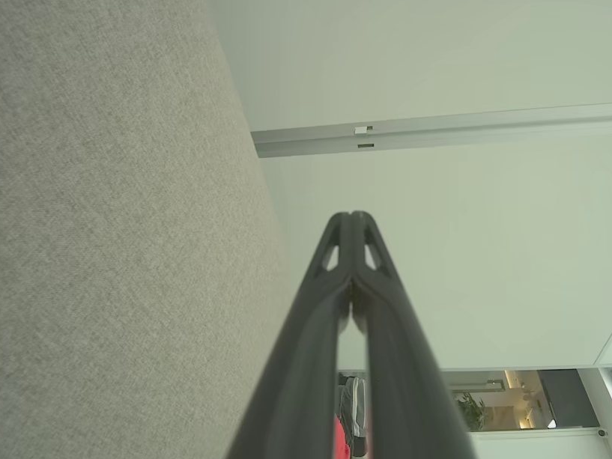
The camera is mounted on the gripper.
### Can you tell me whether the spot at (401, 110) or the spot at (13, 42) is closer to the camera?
The spot at (13, 42) is closer to the camera.

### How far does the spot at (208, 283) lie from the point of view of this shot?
29.9 cm.

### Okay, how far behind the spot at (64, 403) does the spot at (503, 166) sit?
58.9 cm, approximately.

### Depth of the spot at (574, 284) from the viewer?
It's roughly 100.9 cm from the lens.

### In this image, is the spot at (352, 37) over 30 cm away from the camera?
yes

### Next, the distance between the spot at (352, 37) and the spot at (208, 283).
Around 51.1 cm.

